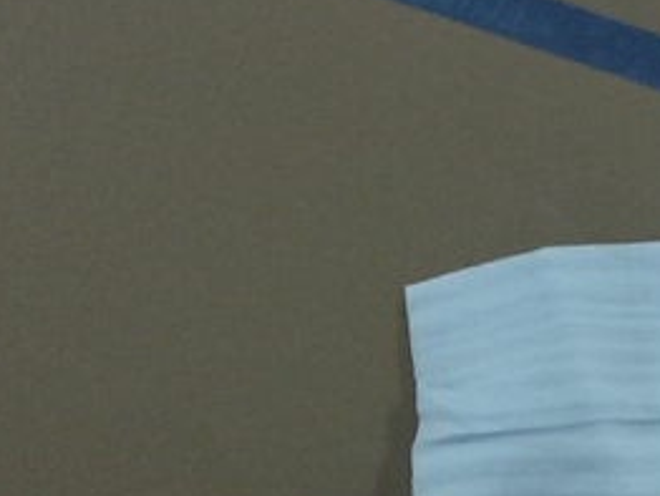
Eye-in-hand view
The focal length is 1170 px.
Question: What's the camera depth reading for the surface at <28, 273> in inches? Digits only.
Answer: 7.1

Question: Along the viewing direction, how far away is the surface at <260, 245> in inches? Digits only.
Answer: 7.1

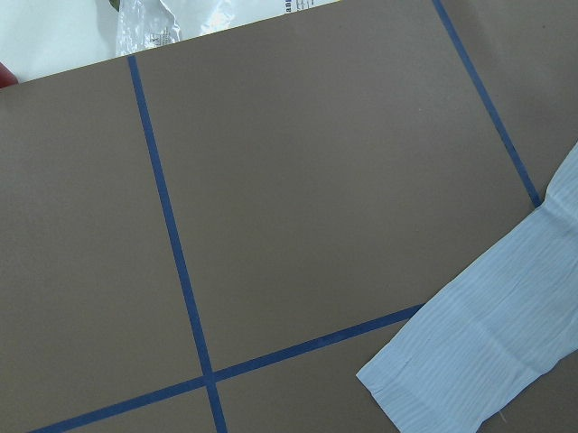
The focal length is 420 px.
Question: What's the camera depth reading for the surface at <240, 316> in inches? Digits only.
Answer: 17.2

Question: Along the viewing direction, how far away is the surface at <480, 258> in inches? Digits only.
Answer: 17.9

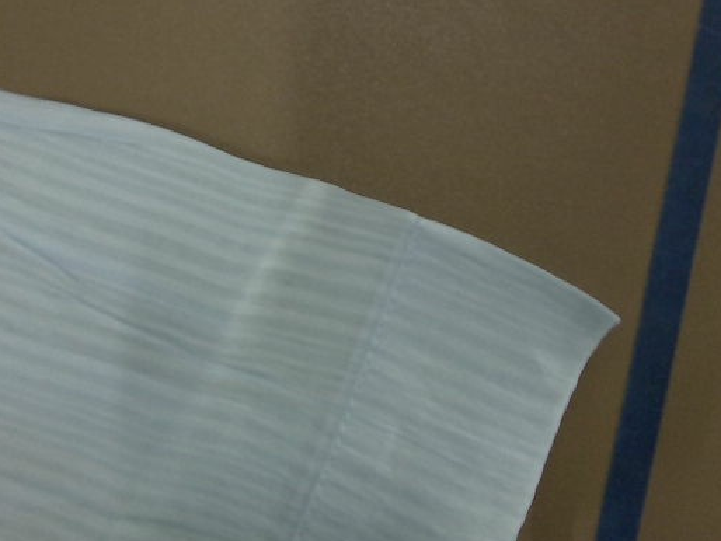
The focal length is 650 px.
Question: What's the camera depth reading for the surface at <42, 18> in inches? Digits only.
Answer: 6.0

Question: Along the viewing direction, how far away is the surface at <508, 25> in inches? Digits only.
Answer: 6.1

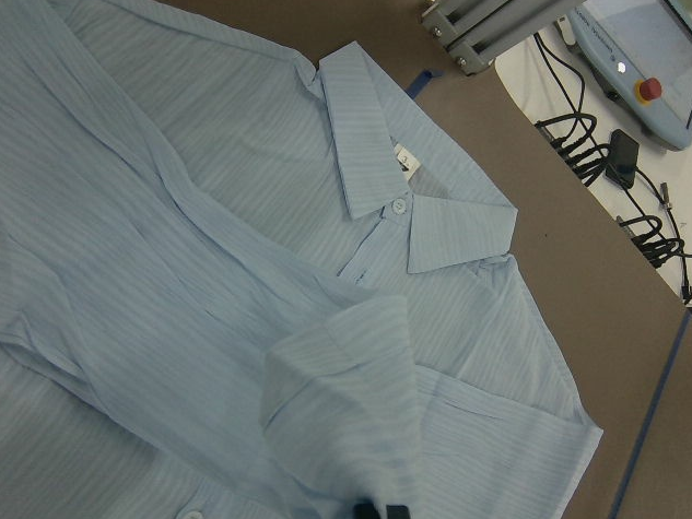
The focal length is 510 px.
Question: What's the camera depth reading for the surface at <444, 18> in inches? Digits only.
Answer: 16.1

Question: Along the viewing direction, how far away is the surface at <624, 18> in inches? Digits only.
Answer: 27.7

